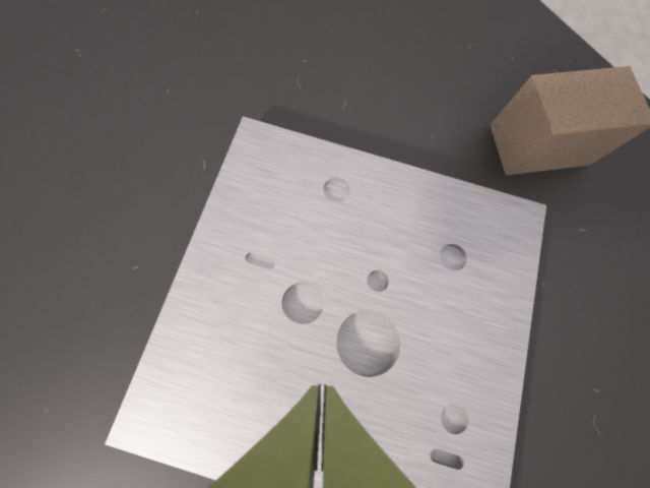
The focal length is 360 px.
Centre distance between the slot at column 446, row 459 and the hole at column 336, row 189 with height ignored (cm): 15.5
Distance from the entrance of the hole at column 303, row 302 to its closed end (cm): 0.9
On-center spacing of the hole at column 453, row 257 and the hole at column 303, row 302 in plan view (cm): 9.1
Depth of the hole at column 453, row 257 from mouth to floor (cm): 0.5
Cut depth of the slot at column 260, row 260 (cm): 0.3
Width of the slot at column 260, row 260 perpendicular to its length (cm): 0.6
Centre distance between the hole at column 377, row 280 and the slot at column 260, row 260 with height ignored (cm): 6.7
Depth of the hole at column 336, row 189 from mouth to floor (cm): 0.4
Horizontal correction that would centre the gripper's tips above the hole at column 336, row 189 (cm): 10.8
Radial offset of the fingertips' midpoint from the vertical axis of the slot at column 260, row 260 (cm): 7.1
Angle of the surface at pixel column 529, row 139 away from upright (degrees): 0
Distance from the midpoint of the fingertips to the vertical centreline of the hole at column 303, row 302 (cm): 4.1
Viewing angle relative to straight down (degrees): 16
